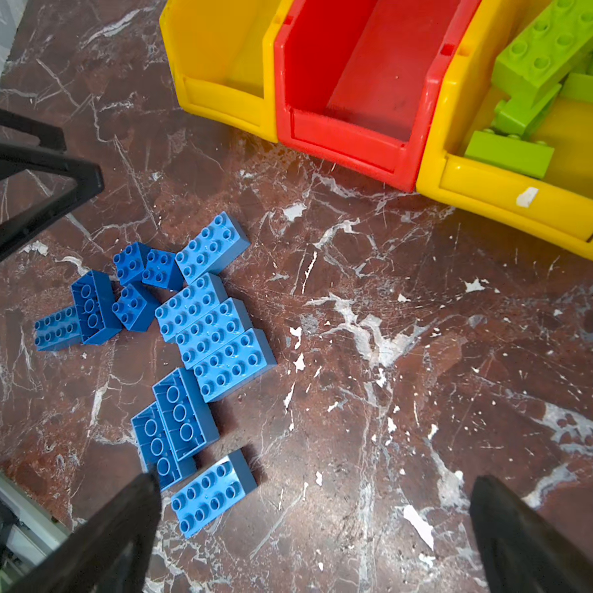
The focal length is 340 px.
> Starting above the lime green brick at (588, 87), does the gripper need to move right in the image to reach the light blue lego at (219, 488)? Answer in JSON.
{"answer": "no"}
> If I tell the robot to shift its gripper rightward in the camera frame, will that help it reach the lime green brick at (588, 87)? Answer in JSON.
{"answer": "yes"}
> Someone faces the lens and wants the light blue lego at (219, 488). Starting from the lime green lego at (509, 153), which way should they reach, their right or left? Answer in JSON.
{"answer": "right"}
